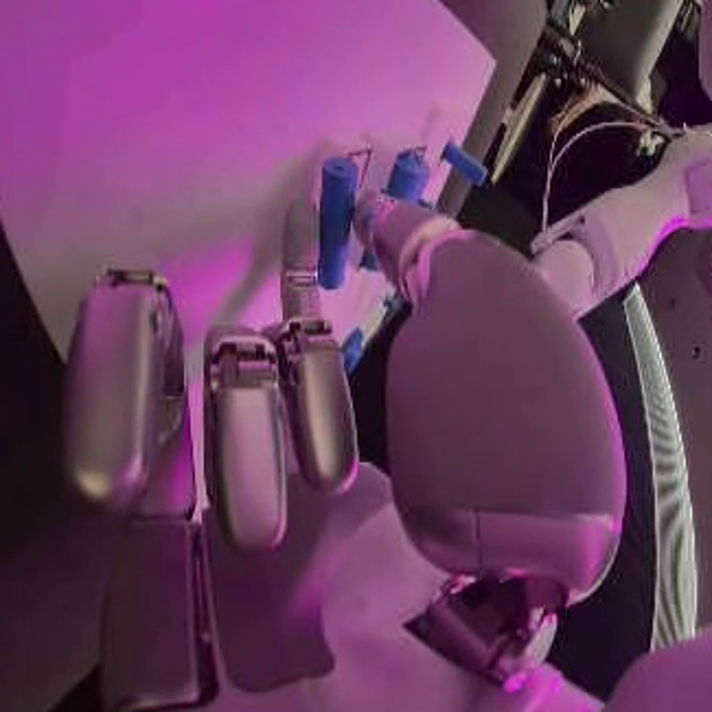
Input: Depth reading at the board seen at <141, 77>? In cm, please.
Output: About 4 cm from the camera.
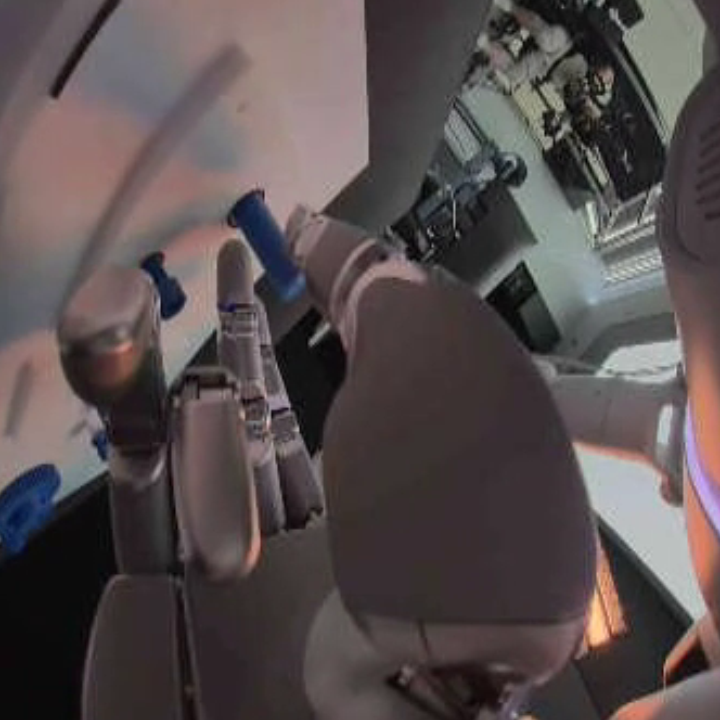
Input: Depth reading at the small blue peg seen at <265, 239>? In cm, please.
Output: About 12 cm from the camera.
